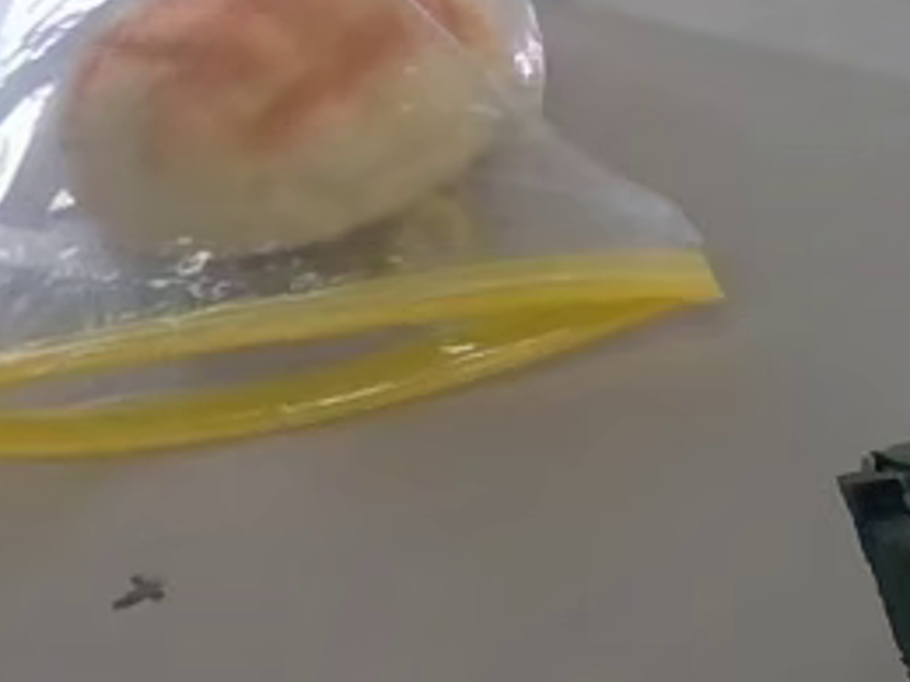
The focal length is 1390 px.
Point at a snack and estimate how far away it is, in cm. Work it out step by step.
Pixel: (281, 92)
Edges: (67, 156), (499, 39)
Size in the image = √((499 − 67)² + (156 − 39)²) = 448 px
True size ≈ 8.5 cm
Distance from the camera = focal length × true size ÷ size in the image = 1390 × 8.5 ÷ 448 = 26.4 cm
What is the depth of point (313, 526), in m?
0.20
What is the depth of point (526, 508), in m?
0.20
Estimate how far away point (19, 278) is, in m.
0.26
